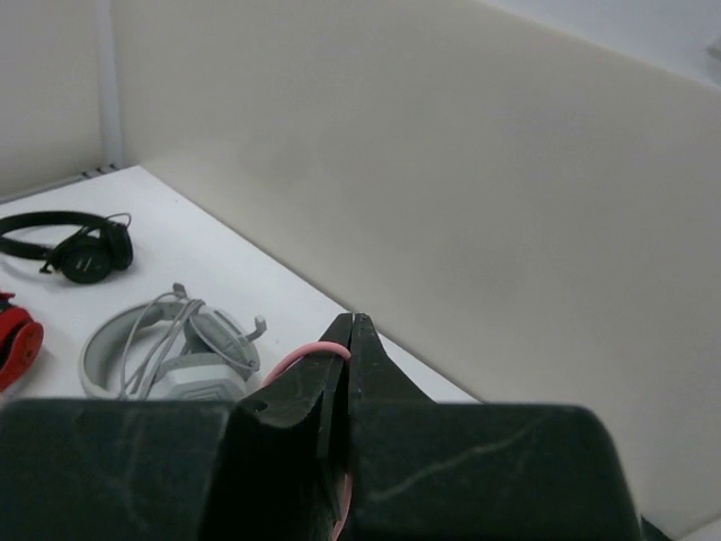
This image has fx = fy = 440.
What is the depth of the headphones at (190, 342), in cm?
53.9
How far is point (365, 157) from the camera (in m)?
0.633
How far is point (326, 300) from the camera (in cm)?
79.1
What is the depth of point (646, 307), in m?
0.532
